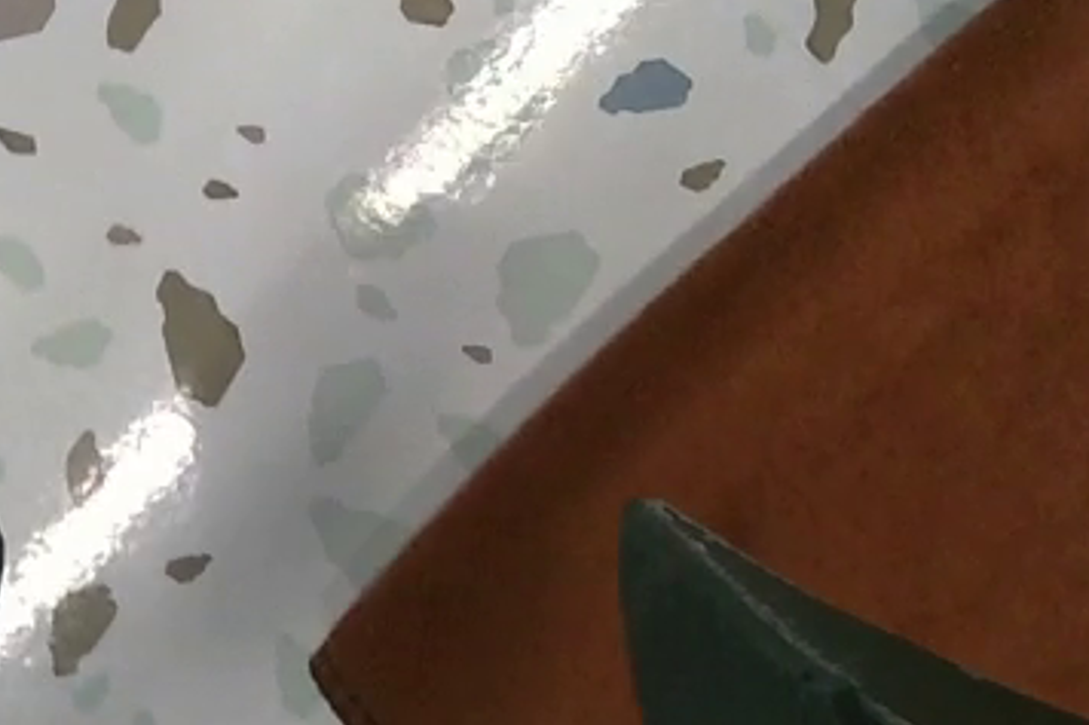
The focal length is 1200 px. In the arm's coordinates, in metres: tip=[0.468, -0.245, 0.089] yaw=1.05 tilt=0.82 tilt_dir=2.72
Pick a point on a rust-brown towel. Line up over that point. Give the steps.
Rust-brown towel: pixel (992, 383)
Going straight down, the gripper lands at: (358, 450)
Offset right in the image ≈ 0.109 m
Offset up in the image ≈ 0.013 m
Image right, in the arm's axes = (cos(yaw), sin(yaw)) = (cos(1.05), sin(1.05)) = (0.498, 0.867)
Image up, in the arm's axes = (-sin(yaw), cos(yaw)) = (-0.867, 0.498)
Move = offset right * image right + offset up * image up = 0.109 * (0.498, 0.867) + 0.013 * (-0.867, 0.498) = (0.043, 0.101) m
New position = tip + move = (0.468, -0.245) + (0.043, 0.101) = (0.511, -0.144) m
Length of the move = sqrt(0.043^2 + 0.101^2) = 0.110 m
Lined up before moving (within 0.02 m)? 0.110 >= 0.02, so no
